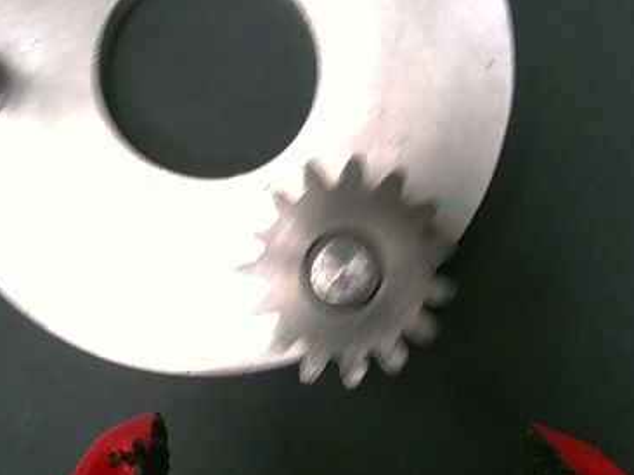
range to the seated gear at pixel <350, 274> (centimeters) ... 13
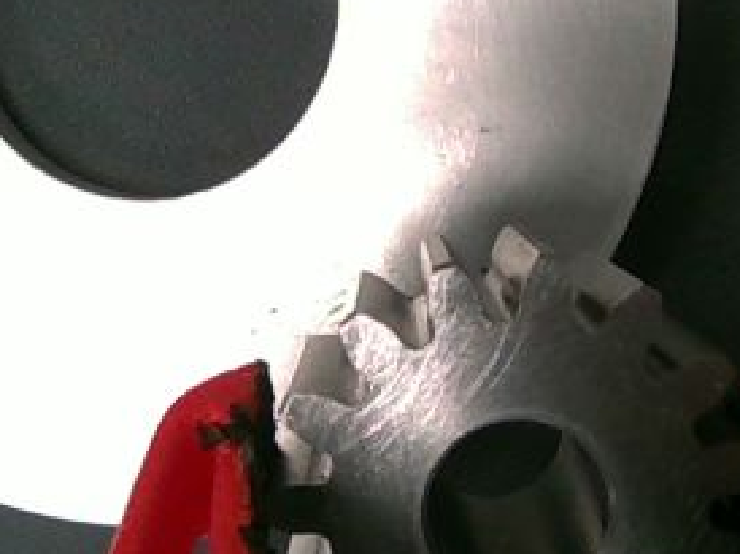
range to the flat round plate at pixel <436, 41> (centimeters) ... 13
